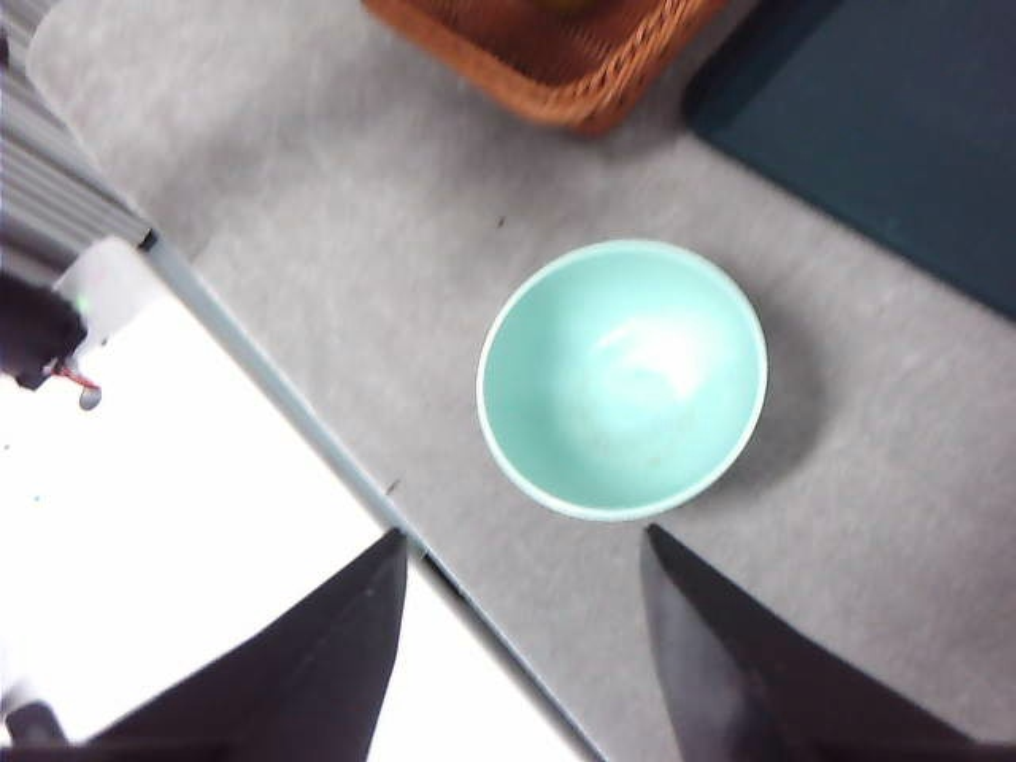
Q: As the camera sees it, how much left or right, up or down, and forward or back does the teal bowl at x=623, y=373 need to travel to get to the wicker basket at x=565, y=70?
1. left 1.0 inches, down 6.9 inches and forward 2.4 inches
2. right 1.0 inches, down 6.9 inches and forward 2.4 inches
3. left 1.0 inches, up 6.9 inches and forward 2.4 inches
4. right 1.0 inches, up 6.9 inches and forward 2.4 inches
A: 3.
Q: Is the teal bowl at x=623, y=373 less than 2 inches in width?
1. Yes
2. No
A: 2.
